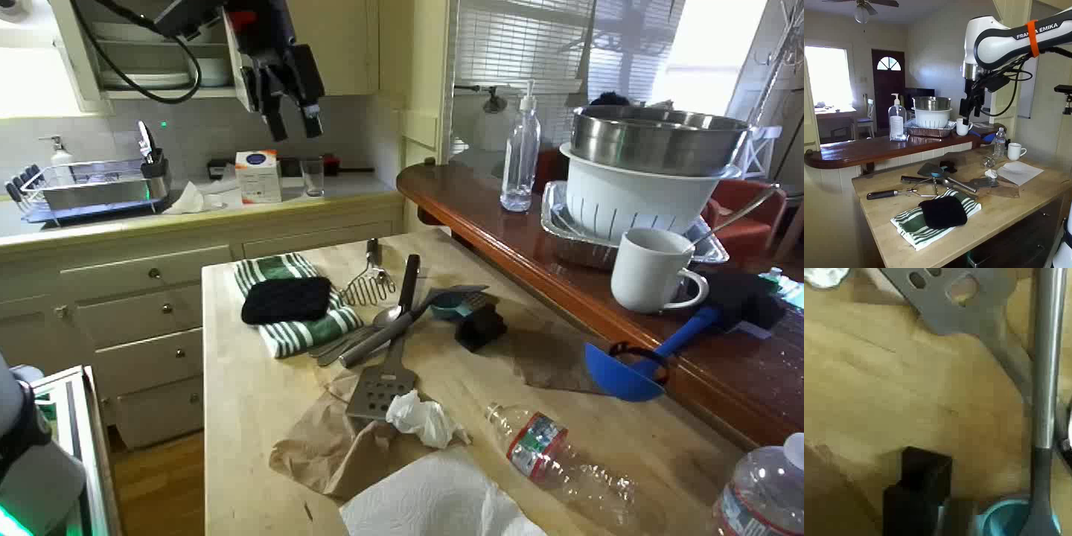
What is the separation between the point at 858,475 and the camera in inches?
24.50

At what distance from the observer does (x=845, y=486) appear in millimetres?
627

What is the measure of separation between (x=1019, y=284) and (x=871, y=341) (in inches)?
5.48

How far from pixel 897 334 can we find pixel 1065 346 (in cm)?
14.1

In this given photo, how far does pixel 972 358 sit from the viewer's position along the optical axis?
53.9 centimetres

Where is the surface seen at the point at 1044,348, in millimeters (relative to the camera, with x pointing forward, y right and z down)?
(497, 83, -41)

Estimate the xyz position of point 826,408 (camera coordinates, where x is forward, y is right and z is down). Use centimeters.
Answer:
(60.3, -9.9, 0.6)

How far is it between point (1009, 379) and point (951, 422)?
0.225 feet

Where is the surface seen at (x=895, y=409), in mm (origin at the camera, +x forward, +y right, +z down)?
(581, -37, 7)

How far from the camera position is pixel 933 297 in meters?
0.523

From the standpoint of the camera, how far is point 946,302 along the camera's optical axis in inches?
20.56

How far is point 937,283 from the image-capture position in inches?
20.35

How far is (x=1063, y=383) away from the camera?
1.700ft

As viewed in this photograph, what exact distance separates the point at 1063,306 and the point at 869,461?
238mm

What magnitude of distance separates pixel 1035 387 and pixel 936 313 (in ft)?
0.328

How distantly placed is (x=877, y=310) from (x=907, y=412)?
0.093 meters

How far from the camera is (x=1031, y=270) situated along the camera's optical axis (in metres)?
0.495

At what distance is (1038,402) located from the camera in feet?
1.672
